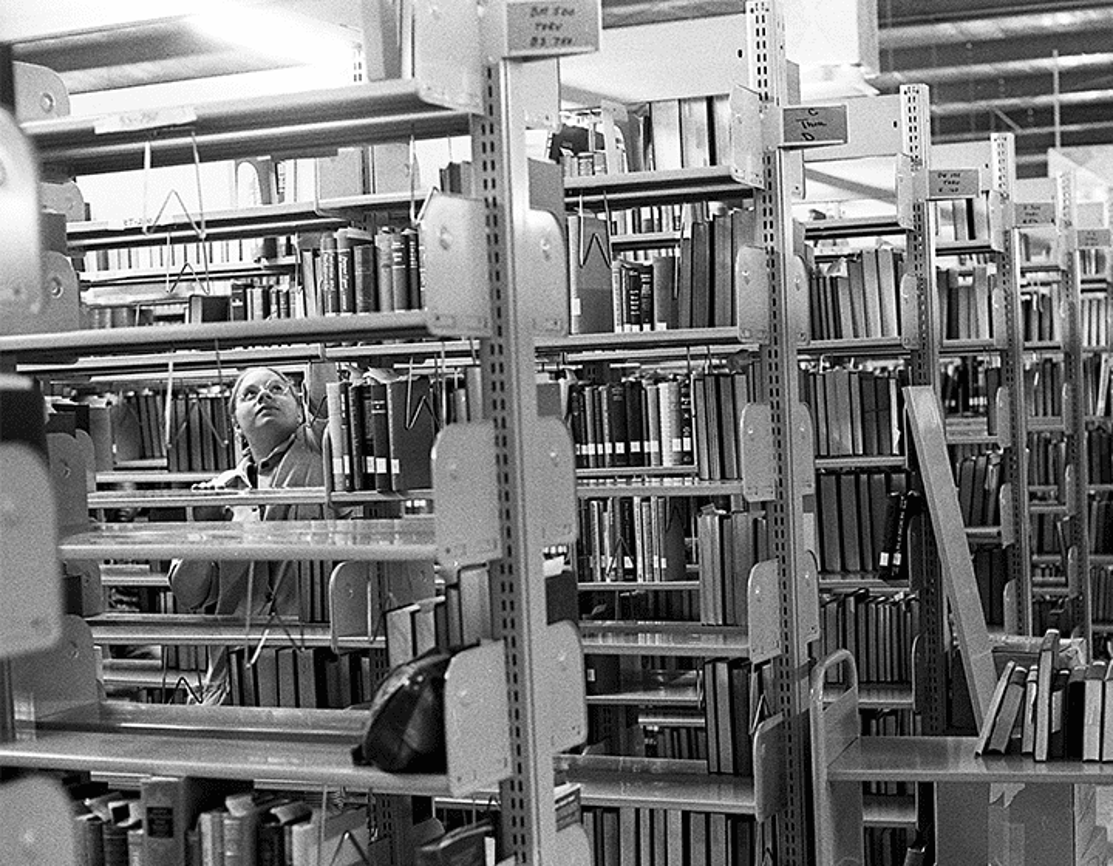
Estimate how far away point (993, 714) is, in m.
4.207
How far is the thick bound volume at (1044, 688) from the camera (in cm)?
413.3
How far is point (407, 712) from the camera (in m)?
2.881
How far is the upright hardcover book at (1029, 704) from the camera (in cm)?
417.2
